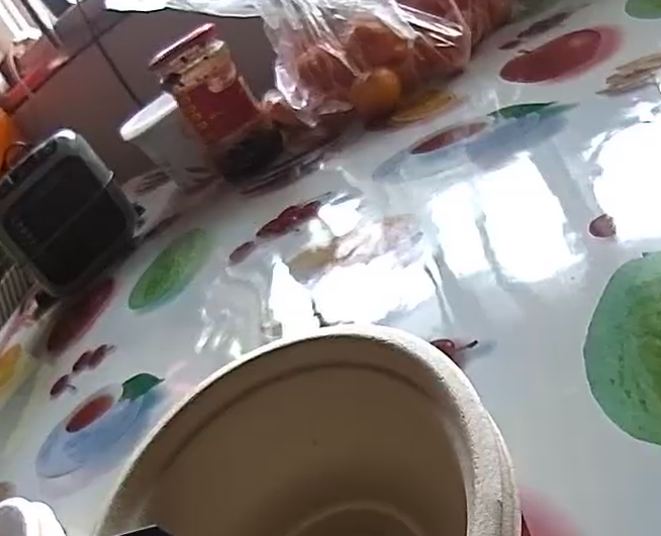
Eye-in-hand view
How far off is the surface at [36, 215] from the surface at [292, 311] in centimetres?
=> 33.4 cm
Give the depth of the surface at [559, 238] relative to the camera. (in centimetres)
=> 25.9 cm
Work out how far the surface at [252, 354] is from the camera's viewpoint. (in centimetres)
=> 18.9 cm
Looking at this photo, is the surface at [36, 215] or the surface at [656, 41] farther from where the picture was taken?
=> the surface at [36, 215]
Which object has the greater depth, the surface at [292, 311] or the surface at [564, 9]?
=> the surface at [564, 9]
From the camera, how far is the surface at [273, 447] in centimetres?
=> 18.8 cm
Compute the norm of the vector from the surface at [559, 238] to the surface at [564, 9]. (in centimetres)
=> 34.7 cm
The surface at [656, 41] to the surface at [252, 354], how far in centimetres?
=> 34.4 cm
